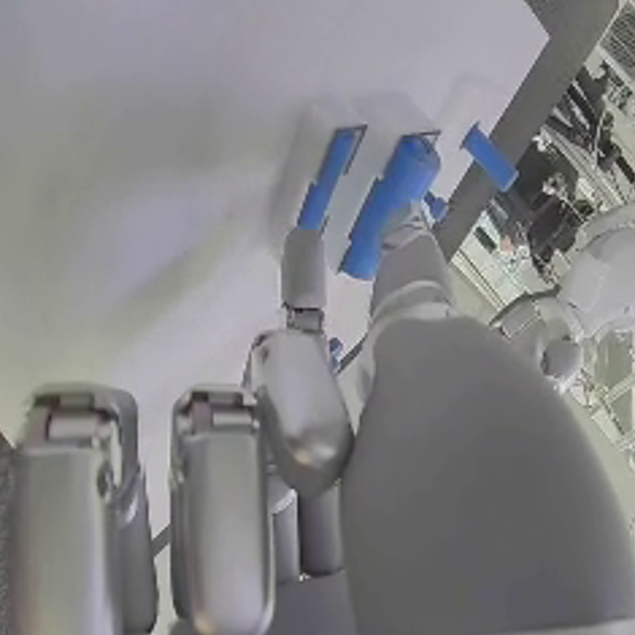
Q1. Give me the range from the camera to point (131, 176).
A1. 82 mm.

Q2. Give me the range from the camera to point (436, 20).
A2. 128 mm.

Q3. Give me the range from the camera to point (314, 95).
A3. 112 mm.

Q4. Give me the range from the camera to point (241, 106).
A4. 94 mm.

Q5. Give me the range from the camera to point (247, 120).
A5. 98 mm.

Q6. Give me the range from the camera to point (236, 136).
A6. 100 mm.

